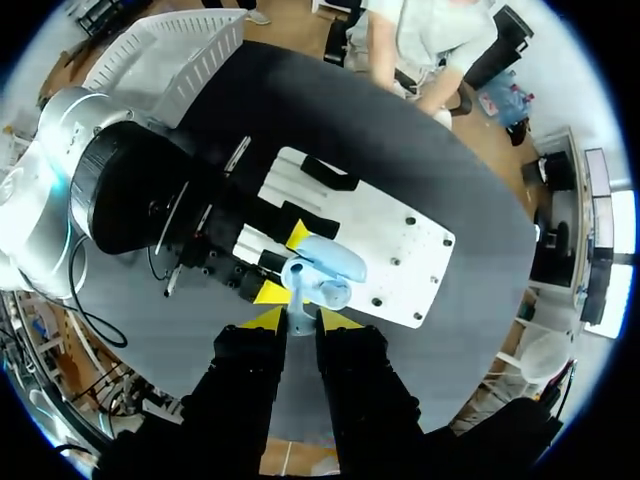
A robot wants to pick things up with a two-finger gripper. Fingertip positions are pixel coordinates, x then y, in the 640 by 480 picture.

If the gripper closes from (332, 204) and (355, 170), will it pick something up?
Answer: Yes

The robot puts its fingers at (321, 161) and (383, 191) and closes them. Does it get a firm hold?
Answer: No

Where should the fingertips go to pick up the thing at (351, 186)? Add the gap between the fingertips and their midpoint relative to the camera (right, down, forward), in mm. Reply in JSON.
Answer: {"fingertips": [[319, 192], [334, 164]], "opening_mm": 42, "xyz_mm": [22, -69, 255]}

